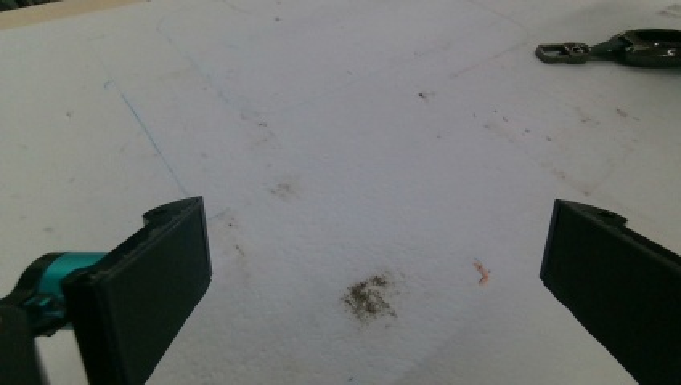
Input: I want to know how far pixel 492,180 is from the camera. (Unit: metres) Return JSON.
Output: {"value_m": 0.208}
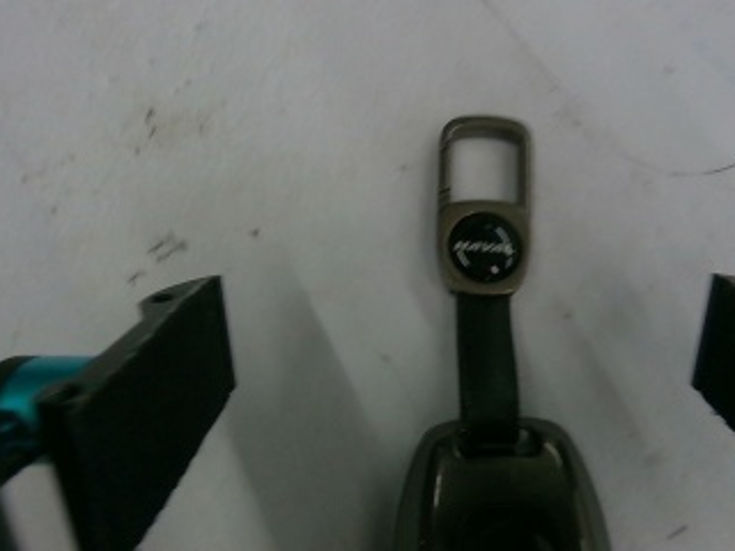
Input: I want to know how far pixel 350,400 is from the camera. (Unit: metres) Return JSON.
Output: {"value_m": 0.108}
